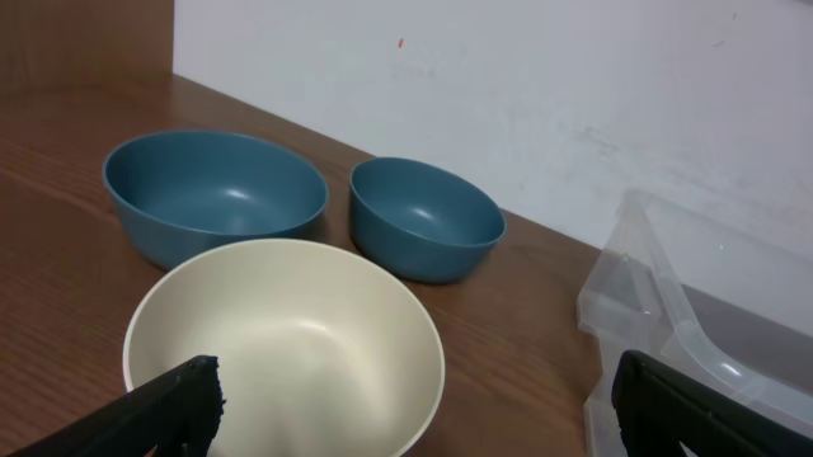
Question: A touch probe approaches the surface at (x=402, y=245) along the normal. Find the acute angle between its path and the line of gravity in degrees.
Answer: 74 deg.

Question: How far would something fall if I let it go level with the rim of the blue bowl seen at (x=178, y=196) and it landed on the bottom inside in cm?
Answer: 6 cm.

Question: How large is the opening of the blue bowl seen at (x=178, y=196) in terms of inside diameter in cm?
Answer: 15 cm.

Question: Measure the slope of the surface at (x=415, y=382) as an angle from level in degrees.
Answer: 71 deg.

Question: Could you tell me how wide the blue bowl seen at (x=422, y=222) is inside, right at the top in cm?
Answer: 15 cm.

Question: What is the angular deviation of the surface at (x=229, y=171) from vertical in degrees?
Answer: 17 deg.

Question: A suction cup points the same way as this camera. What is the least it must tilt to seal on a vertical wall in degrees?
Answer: 31 deg.

